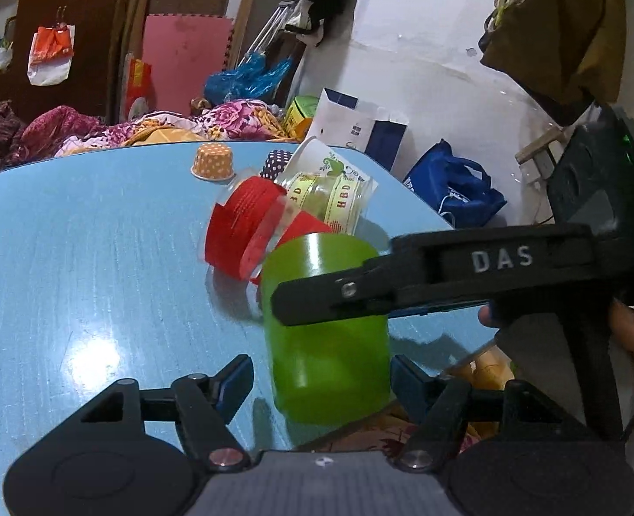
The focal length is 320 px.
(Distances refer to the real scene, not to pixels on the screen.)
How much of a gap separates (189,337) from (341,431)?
10.1 cm

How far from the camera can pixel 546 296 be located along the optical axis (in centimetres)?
10.0

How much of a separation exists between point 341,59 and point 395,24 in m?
0.313

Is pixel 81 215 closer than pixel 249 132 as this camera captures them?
Yes

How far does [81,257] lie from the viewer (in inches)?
7.59

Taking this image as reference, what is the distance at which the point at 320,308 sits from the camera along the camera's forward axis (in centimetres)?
11.5

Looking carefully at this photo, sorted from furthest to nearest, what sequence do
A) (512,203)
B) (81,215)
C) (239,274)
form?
(512,203), (81,215), (239,274)

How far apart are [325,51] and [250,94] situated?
1.225 ft

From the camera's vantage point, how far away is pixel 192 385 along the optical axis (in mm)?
92

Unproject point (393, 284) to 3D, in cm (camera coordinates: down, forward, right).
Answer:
(0.8, 10.0, 2.4)

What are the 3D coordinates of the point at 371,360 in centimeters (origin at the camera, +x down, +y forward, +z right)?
(4.5, 13.6, 2.4)

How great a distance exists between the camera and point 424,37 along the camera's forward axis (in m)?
0.781

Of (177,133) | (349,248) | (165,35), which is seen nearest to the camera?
(349,248)

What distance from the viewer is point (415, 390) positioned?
0.115m

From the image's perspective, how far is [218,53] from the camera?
2.072 meters

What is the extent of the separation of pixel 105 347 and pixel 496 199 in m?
0.742

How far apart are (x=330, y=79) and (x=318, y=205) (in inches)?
47.77

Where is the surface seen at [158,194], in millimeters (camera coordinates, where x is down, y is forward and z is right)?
(-63, 278, -149)

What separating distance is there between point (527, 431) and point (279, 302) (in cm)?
9.5

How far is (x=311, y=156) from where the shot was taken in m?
0.273

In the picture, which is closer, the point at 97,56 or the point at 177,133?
the point at 177,133

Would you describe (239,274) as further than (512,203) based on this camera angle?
No

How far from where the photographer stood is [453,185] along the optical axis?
0.740 metres
